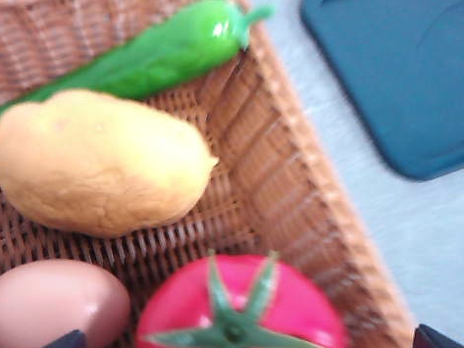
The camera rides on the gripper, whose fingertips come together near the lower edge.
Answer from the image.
Input: How does the arm need to move the fingertips, in the gripper frame, to reach the potato at x=98, y=161? Round it.
Output: Left: 3 inches / up: 1 inch / forward: 3 inches.
Input: Relative to the hand, does the long green pepper at x=117, y=67 fall on the left or right?
Output: Left.
Input: How much further along its pointing direction must the tool tip go to reach the level of the egg at x=50, y=305? Round it.
Output: 2 inches.
Input: Where is the egg at x=50, y=305 left-right relative to the gripper fingers, and how far? Round it.
Output: Left: 3 inches.
Input: Wrist camera view: which way, up or down, to aim the gripper at the long green pepper at x=117, y=67?
Output: Up.
